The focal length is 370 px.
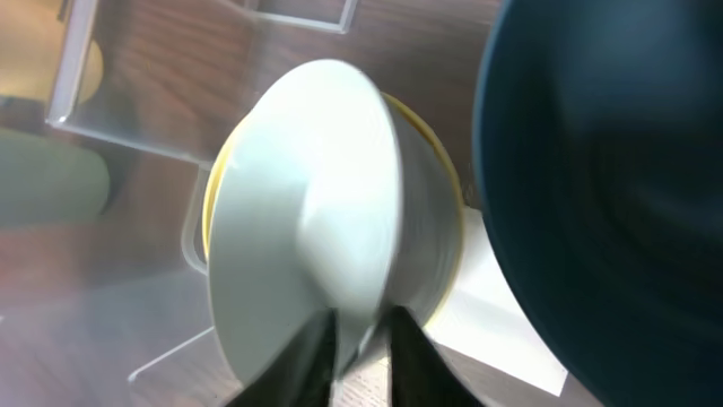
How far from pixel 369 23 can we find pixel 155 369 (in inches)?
11.17

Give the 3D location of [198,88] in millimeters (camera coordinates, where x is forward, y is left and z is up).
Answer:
(259, 114, 80)

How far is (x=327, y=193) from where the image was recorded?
16.3cm

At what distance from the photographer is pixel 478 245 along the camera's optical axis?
185 millimetres

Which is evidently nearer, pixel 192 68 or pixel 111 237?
pixel 192 68

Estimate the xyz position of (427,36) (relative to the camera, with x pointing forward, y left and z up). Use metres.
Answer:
(0.197, -0.037, 0.089)

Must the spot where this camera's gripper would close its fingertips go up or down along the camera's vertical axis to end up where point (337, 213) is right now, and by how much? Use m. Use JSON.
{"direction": "up", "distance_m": 0.030}

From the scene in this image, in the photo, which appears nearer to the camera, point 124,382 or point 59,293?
point 124,382

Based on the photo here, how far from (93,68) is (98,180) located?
0.096 meters

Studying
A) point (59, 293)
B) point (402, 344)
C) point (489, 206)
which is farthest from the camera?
point (59, 293)

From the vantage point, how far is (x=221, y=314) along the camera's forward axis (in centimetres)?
14.7

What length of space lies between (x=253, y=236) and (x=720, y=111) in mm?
192

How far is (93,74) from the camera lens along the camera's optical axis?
305mm

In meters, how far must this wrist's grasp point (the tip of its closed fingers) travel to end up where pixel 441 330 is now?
0.110

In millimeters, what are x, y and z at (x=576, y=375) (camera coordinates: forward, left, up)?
(88, -53, -42)

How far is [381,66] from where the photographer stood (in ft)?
0.678

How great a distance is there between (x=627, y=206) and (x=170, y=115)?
0.284 meters

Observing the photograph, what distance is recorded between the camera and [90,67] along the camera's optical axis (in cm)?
30.6

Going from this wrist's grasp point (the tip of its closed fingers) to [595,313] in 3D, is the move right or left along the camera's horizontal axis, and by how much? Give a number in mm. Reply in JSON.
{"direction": "right", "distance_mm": 72}

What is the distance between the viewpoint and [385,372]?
7.95 inches

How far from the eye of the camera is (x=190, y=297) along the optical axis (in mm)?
259

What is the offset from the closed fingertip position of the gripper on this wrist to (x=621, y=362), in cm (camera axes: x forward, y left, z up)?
(0.2, -7.0, -0.8)

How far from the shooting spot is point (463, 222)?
0.188 m

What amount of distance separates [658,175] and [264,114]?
16.1 centimetres

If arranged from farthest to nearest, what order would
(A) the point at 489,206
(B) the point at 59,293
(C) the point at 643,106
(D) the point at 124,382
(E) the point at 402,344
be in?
(B) the point at 59,293 > (D) the point at 124,382 > (C) the point at 643,106 > (A) the point at 489,206 > (E) the point at 402,344

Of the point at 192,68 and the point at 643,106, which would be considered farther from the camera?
the point at 192,68

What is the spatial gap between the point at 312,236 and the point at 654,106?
0.151 m
